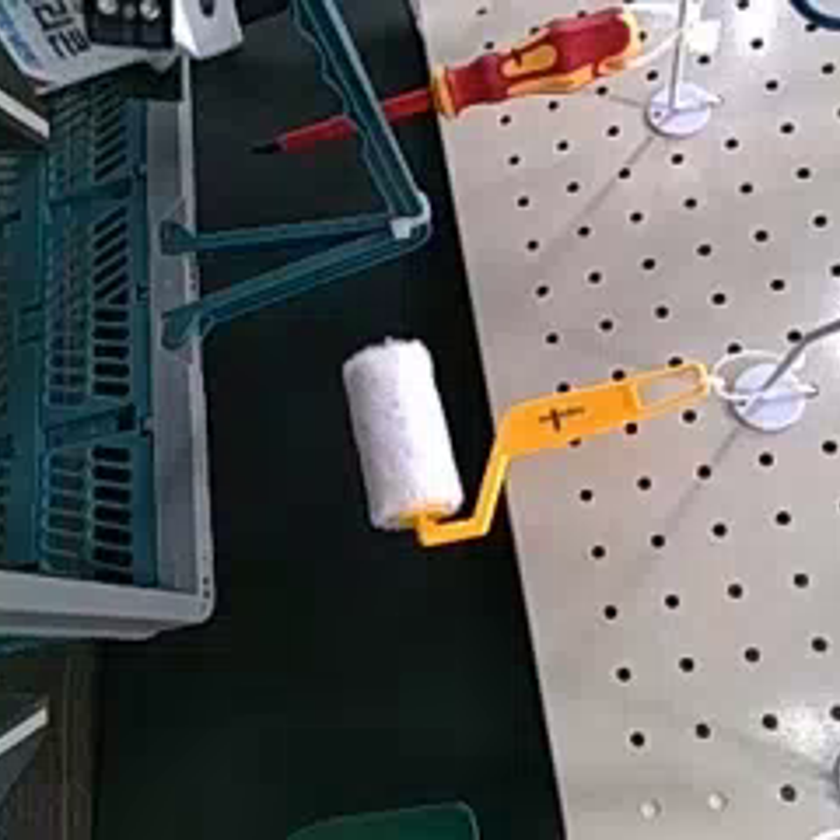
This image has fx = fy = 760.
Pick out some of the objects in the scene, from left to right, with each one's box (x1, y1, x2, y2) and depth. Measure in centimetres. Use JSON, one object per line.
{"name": "red yellow screwdriver", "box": [256, 7, 644, 154], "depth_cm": 35.6}
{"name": "yellow paint roller", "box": [343, 340, 710, 546], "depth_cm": 33.2}
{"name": "metal pegboard hook", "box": [648, 0, 721, 136], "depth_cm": 42.2}

